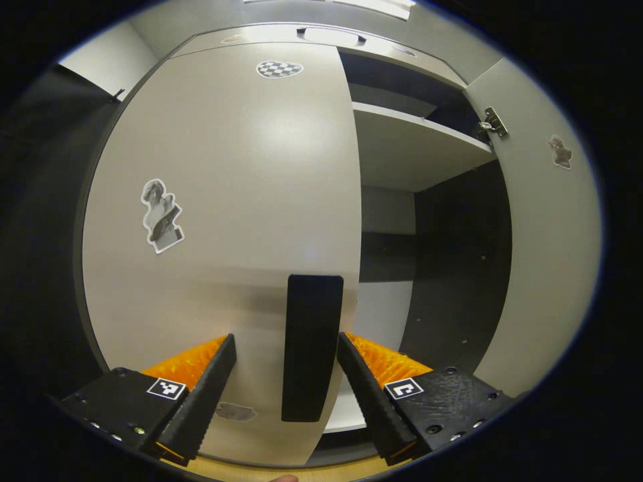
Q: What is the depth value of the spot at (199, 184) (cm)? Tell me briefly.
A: Approximately 13 centimetres.
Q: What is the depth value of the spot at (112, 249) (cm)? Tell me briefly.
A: Approximately 11 centimetres.
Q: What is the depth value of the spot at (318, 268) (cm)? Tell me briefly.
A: Approximately 14 centimetres.
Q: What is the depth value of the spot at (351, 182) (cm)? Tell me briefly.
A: Approximately 15 centimetres.
